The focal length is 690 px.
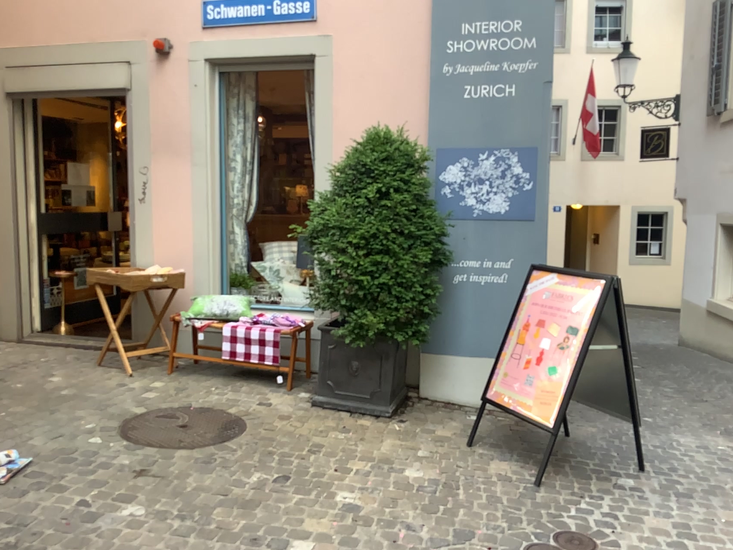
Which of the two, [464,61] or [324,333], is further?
[464,61]

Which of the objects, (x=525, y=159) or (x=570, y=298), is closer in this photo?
(x=570, y=298)

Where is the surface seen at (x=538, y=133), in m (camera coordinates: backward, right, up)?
(-4.57, 1.15, 0.95)

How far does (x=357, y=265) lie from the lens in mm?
4110

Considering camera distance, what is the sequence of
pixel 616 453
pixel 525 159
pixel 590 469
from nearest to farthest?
pixel 590 469
pixel 616 453
pixel 525 159

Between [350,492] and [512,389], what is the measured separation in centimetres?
112

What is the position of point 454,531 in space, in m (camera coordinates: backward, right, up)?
(-2.91, 0.37, -1.09)

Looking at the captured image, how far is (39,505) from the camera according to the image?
2919 millimetres

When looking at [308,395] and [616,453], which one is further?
[308,395]

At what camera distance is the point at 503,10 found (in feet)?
15.1

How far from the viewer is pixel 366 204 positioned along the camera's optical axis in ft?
13.8

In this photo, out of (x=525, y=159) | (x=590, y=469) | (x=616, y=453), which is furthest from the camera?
(x=525, y=159)

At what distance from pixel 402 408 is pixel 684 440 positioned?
6.00 feet

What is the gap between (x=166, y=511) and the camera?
2.93m

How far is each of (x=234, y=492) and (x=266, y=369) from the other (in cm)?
177

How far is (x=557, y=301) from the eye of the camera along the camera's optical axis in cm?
385

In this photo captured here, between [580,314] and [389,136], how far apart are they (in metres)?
1.60

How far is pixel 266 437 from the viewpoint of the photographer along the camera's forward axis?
3944 millimetres

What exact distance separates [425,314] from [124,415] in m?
1.92

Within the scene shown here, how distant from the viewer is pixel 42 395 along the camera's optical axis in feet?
14.7

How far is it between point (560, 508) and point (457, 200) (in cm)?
226

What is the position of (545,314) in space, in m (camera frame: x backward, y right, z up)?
(-3.88, 1.01, -0.22)

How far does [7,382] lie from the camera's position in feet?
15.5
